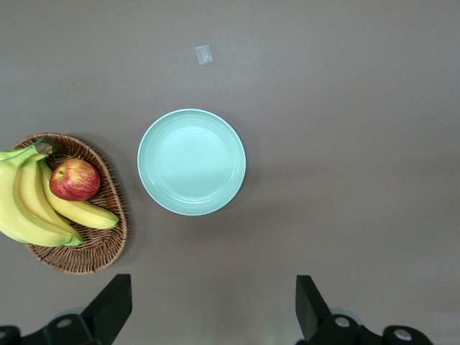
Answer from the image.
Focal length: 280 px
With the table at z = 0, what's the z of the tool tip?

15 in.

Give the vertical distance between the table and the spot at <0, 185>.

5 in.

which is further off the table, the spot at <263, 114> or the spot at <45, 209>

The spot at <45, 209>.

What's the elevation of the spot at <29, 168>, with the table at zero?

3 in.

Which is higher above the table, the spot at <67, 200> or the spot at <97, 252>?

The spot at <67, 200>.

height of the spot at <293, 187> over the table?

0 in.

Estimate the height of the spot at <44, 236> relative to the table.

4 in.

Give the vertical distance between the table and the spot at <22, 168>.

3 in.

